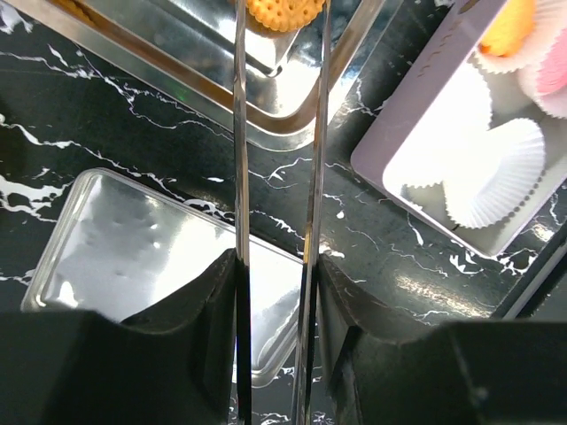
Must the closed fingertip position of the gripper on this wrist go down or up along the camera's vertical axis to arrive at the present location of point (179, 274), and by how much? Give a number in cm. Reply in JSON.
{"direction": "down", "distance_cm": 2.4}

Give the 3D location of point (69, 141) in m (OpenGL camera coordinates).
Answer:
(-0.131, 0.045, -0.208)

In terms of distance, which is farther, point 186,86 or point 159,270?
point 159,270

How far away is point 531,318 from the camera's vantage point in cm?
34.1

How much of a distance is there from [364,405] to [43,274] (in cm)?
24.3

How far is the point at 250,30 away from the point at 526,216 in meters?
0.221

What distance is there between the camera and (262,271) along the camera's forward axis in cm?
26.1

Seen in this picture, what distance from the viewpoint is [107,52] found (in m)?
0.187

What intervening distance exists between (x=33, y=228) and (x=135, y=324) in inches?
7.92

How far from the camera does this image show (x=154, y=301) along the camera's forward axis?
253 mm

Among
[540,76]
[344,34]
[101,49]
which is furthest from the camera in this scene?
[540,76]

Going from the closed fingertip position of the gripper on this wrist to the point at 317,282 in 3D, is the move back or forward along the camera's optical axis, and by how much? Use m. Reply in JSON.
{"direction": "back", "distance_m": 0.026}

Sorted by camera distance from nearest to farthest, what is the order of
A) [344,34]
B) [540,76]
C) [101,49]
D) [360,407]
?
1. [360,407]
2. [101,49]
3. [344,34]
4. [540,76]

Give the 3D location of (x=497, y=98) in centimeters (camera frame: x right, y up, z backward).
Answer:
(15.4, 8.5, -24.7)

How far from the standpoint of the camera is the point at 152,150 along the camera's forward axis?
0.219m

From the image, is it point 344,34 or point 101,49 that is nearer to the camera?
point 101,49

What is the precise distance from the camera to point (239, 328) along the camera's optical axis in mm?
115

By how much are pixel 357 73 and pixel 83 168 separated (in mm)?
182

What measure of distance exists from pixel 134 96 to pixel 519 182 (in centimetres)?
26.7

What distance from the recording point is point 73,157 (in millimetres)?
211

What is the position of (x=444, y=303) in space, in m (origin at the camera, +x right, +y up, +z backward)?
(0.145, -0.080, -0.312)

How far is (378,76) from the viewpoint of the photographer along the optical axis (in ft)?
0.755

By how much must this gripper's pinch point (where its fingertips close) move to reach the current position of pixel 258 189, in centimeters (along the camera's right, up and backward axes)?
(-1.7, 3.7, -9.2)

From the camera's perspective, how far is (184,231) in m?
0.237

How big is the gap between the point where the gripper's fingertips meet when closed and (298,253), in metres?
0.116

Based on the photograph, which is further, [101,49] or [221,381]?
[101,49]

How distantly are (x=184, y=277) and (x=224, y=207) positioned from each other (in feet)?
0.197
